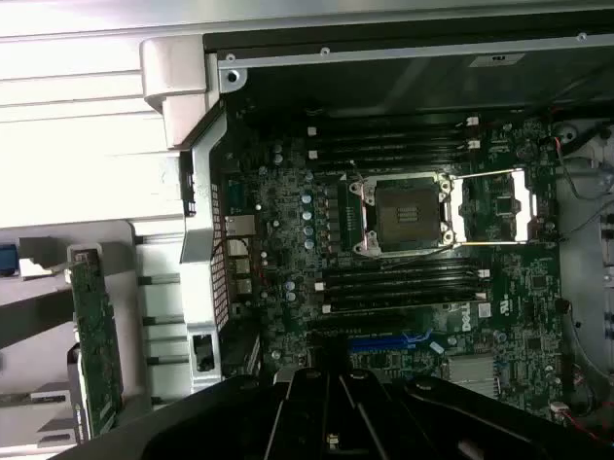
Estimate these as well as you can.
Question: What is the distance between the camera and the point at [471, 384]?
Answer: 0.354 m

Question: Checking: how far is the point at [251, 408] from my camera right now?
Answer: 0.094 m

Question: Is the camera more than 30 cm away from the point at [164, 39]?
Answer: No

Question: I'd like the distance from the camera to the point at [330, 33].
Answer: 0.201 m

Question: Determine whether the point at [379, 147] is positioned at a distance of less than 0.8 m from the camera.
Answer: Yes

